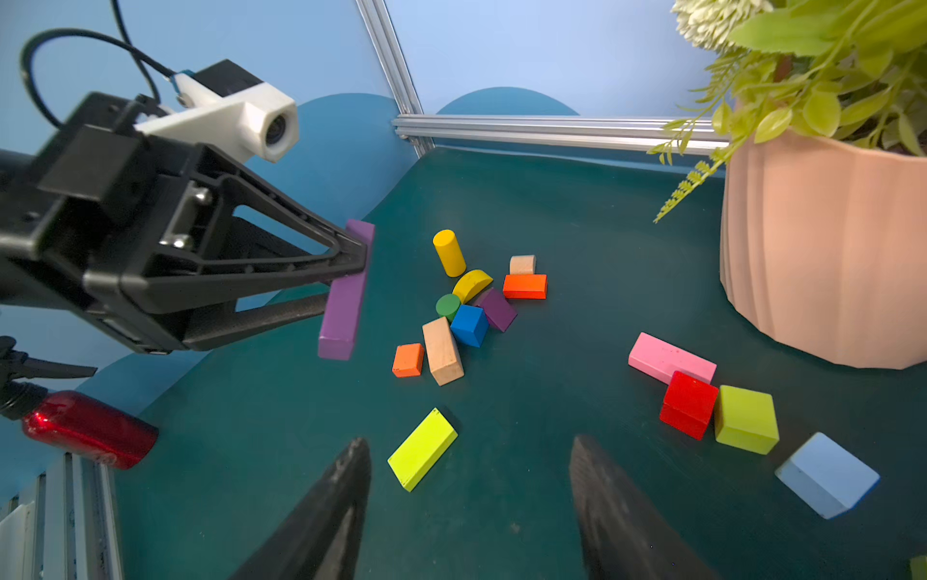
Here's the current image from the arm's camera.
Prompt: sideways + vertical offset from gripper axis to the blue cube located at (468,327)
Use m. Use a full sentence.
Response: It's 0.003 m right and 0.121 m down in the gripper's frame.

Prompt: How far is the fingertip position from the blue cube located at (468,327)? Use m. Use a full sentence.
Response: Distance from the claw tips to the blue cube located at (468,327) is estimated at 0.262 m.

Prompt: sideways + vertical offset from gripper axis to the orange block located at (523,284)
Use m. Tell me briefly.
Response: It's 0.070 m right and 0.102 m down.

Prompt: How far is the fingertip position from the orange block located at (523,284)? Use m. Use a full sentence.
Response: Distance from the claw tips to the orange block located at (523,284) is estimated at 0.314 m.

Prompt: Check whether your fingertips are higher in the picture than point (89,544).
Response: Yes.

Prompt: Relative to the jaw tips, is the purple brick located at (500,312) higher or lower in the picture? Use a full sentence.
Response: In the picture, the purple brick located at (500,312) appears higher than the jaw tips.

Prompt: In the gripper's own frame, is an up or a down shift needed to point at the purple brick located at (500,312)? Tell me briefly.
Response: You'd move down.

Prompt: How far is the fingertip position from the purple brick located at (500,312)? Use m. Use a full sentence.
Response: Distance from the claw tips to the purple brick located at (500,312) is estimated at 0.286 m.

